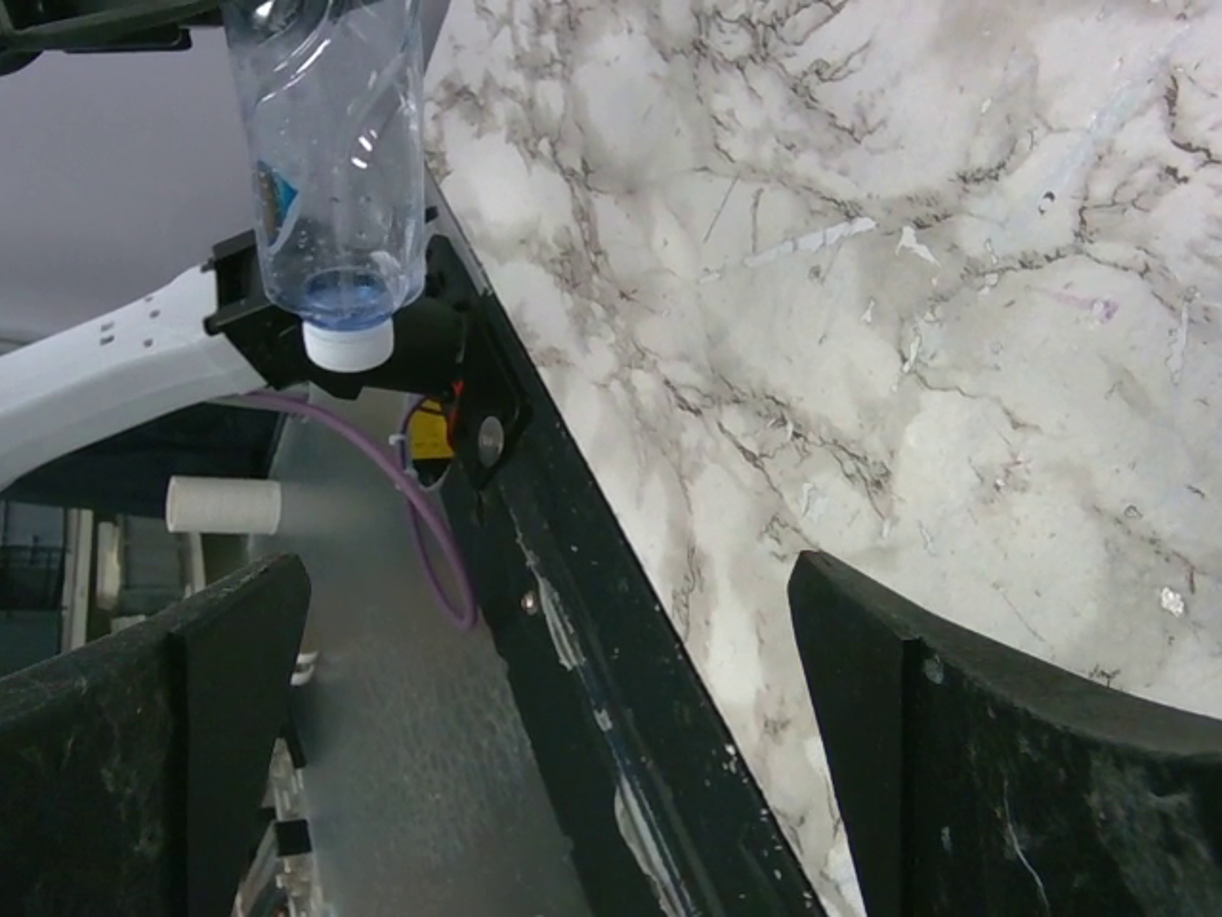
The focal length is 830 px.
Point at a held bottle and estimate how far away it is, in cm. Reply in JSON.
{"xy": [331, 153], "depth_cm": 24.5}
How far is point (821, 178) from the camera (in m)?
0.303
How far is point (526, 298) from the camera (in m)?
0.482
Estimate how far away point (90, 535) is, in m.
2.267
